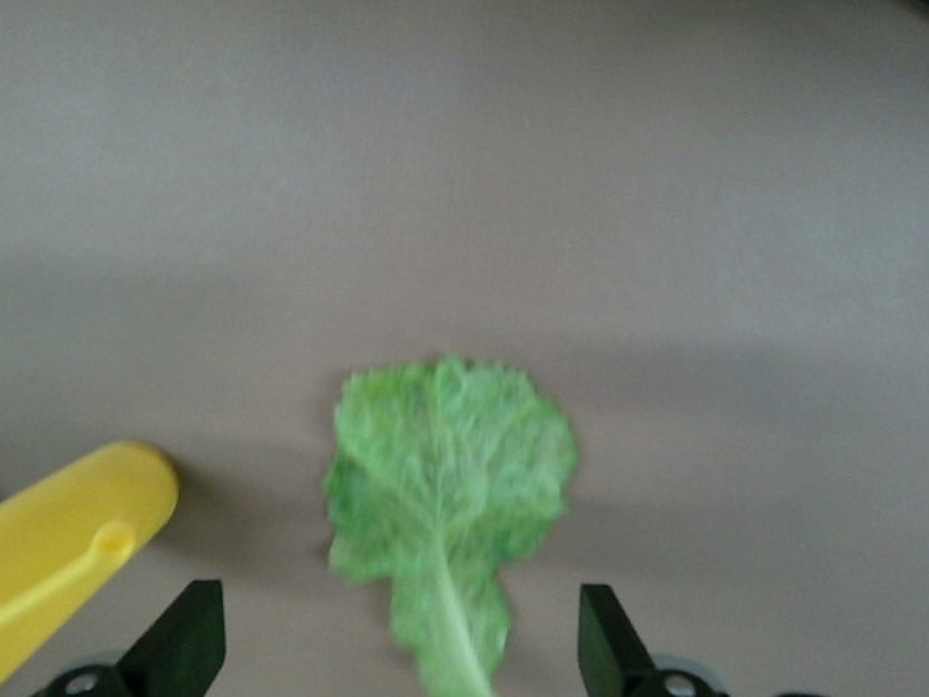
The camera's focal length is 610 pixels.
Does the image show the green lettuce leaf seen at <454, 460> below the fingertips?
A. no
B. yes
A. no
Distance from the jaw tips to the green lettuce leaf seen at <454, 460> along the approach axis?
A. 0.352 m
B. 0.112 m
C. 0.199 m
B. 0.112 m
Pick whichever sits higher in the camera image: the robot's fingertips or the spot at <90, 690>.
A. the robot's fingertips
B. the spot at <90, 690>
A. the robot's fingertips
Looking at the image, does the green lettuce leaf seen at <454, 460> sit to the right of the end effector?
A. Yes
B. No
A. Yes
